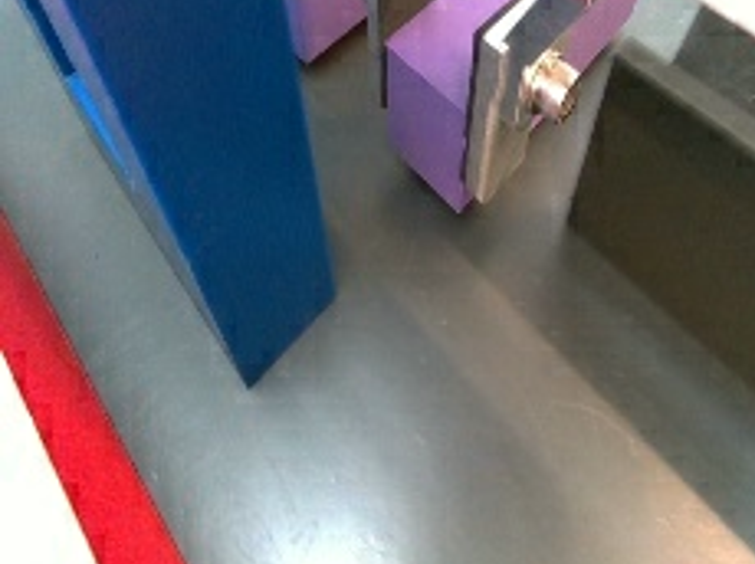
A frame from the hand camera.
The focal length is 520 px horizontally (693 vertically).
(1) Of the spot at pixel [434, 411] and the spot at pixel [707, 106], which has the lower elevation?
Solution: The spot at pixel [434, 411].
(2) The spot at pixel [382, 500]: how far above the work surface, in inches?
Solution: 0.0 inches.
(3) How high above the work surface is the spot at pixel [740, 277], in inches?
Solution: 1.0 inches.
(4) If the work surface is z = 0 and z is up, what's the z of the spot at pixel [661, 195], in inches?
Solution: 1.1 inches.
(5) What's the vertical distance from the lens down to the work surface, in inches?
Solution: 4.9 inches.
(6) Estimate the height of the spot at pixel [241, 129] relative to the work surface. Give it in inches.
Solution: 2.3 inches.
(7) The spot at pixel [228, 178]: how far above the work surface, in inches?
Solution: 2.1 inches.
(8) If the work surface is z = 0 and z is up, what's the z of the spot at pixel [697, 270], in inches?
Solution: 0.7 inches.
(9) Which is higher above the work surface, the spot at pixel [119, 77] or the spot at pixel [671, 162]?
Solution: The spot at pixel [119, 77].
